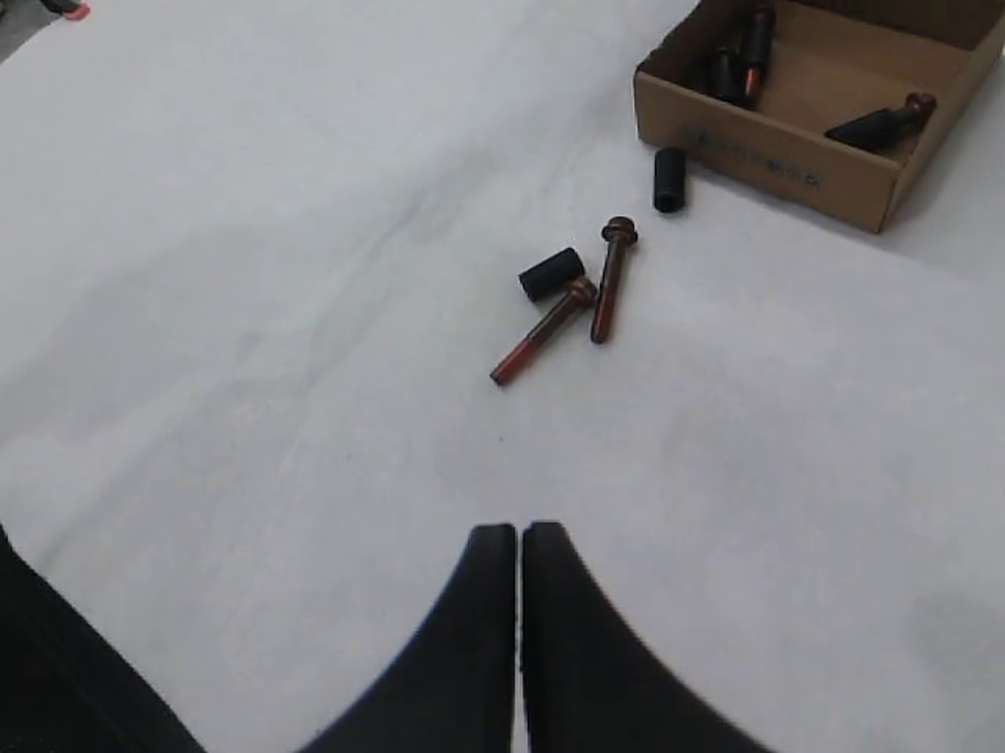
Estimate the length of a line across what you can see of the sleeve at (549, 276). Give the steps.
Actual span ≈ 3.5 cm
Opposite edges: (523, 291), (580, 260)
Span in pixels = √((580 - 523)² + (291 - 260)²) = 65 px
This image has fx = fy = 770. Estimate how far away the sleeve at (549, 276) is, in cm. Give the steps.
Distance = focal length · actual span / span in pixels = 770 · 3.5 / 65 = 41.5 cm
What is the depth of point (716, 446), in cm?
37.0
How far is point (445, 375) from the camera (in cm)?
41.7
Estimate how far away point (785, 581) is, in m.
0.336
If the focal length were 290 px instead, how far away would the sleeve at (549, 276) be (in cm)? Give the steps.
Distance = focal length · actual span / span in pixels = 290 · 3.5 / 65 = 15.6 cm
